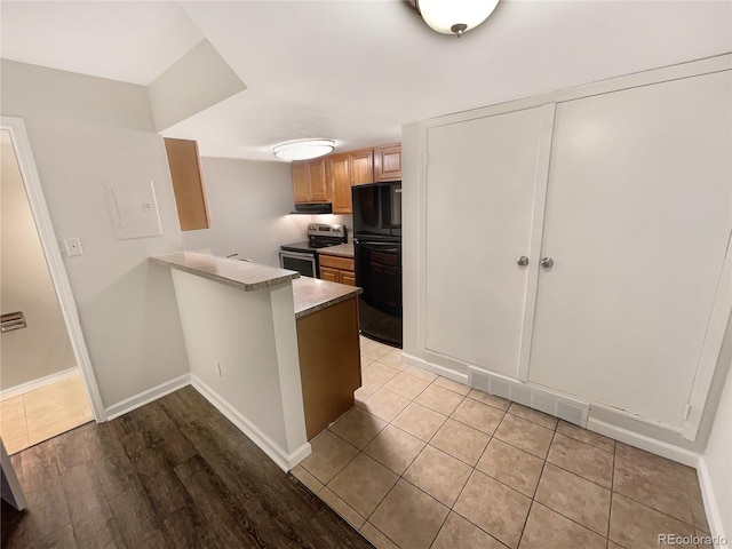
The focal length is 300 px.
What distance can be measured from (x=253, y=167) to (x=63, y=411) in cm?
299

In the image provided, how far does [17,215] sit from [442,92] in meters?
3.30

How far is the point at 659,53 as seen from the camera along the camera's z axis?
47.9 inches

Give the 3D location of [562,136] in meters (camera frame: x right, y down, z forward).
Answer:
(1.08, -0.76, 1.63)

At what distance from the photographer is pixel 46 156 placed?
5.66 feet

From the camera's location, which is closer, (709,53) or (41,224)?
(709,53)

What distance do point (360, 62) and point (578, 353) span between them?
78.5 inches

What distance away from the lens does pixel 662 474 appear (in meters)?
1.54

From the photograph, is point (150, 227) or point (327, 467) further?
point (150, 227)

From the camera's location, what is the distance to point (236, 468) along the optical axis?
168 cm

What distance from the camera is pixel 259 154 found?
3.30 meters

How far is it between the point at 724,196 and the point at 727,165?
130mm

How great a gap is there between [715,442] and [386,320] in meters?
2.17

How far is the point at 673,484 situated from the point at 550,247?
4.32 feet

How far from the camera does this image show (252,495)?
1.51 meters

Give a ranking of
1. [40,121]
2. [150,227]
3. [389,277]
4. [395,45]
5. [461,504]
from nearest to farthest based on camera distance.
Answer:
[395,45] < [461,504] < [40,121] < [150,227] < [389,277]

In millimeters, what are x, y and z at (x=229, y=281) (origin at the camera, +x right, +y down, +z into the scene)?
(-627, 34, 1363)

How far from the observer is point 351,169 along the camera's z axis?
333 centimetres

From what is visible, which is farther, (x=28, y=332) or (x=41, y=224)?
(x=28, y=332)

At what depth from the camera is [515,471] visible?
1590 mm

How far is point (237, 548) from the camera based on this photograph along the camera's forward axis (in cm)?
128

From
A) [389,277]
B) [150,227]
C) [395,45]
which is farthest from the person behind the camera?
[389,277]

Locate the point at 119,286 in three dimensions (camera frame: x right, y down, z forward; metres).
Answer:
(-1.73, 0.08, 2.08)
